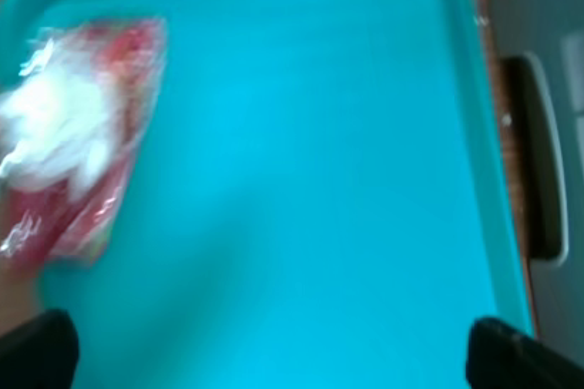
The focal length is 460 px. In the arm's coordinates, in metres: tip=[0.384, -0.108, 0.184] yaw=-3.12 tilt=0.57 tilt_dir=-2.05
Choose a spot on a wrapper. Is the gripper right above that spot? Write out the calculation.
Wrapper: at (67, 124)
Where the gripper would land: (179, 237)
Error right in the image ≈ -0.059 m
Error up in the image ≈ 0.061 m
Image right, in the arm's axes = (cos(yaw), sin(yaw)) = (cos(-3.12), sin(-3.12)) = (-1.000, -0.022)
Image up, in the arm's axes = (-sin(yaw), cos(yaw)) = (0.022, -1.000)
Move = error right × image right + error up × image up = -0.059 × (-1.000, -0.022) + 0.061 × (0.022, -1.000) = (0.060, -0.060) m
Goal = tip + move = (0.384, -0.108) + (0.060, -0.060) = (0.444, -0.168) m
Length of the move = √(0.060² + (-0.060)²) = 0.085 m
Lined up (within 0.02 m)? 0.085 ≥ 0.02, so no
